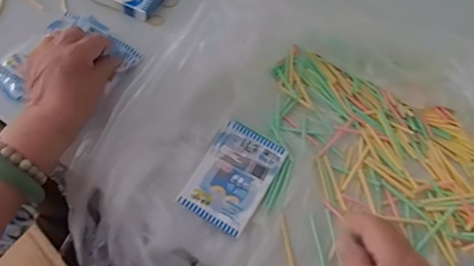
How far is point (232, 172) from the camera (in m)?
0.428
